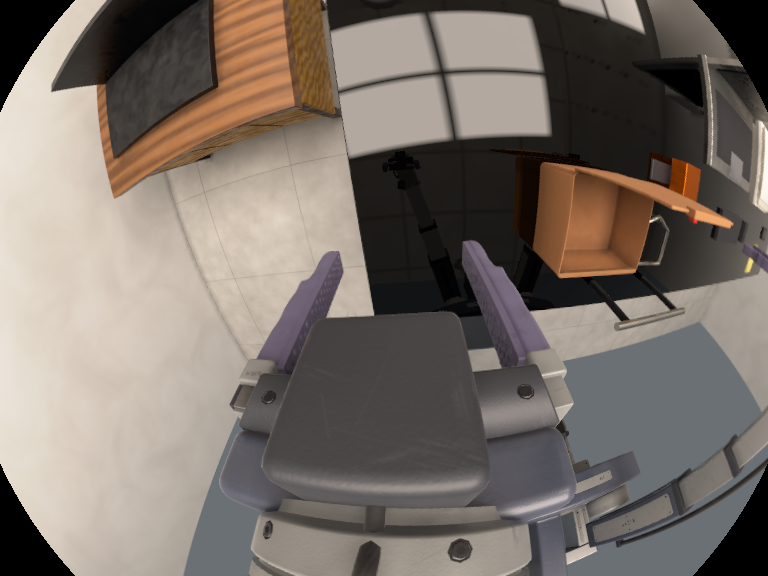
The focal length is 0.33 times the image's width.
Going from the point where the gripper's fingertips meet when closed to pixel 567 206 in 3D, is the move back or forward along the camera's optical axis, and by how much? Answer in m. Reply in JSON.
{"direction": "forward", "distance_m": 0.135}

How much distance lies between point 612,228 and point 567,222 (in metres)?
0.242

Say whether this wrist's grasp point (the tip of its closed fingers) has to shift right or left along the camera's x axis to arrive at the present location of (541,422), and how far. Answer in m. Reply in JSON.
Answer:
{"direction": "right", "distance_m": 0.024}

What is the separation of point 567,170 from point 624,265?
0.879 ft

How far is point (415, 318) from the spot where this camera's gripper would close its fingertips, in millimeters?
121

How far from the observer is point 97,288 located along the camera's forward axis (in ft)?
2.156

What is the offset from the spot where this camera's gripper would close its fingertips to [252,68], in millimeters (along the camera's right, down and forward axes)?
(-320, -494, 214)

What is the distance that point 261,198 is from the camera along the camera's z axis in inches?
46.64

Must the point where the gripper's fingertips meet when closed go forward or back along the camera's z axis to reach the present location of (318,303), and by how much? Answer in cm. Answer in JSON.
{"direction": "back", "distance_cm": 4.5}

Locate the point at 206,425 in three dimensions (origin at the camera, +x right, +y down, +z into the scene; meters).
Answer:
(-1.240, 0.961, 1.291)

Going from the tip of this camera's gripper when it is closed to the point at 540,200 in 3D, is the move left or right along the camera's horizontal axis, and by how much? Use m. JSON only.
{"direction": "right", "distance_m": 0.274}

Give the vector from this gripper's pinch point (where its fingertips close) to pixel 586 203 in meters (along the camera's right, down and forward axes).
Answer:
(0.396, -0.149, 0.212)

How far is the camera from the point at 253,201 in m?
1.194

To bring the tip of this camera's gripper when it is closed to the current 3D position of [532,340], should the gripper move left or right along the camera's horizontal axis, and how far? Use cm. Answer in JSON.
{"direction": "right", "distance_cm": 4.1}

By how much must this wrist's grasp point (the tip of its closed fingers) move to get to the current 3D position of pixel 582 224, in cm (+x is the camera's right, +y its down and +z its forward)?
(39.9, -11.1, 23.6)

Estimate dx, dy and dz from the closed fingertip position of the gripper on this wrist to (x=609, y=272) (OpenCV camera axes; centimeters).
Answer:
(40.8, -0.8, 17.5)

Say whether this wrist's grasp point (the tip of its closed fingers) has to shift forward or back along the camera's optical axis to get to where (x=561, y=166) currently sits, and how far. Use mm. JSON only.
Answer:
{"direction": "forward", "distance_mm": 140}

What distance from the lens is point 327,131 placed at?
3.271ft

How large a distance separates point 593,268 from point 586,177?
178mm

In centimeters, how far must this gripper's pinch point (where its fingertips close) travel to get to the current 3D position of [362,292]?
131.0
